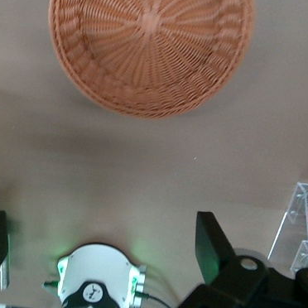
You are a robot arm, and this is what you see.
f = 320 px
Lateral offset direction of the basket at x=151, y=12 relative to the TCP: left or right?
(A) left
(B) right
(B)
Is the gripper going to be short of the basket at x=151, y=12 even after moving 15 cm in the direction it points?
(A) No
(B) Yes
(B)
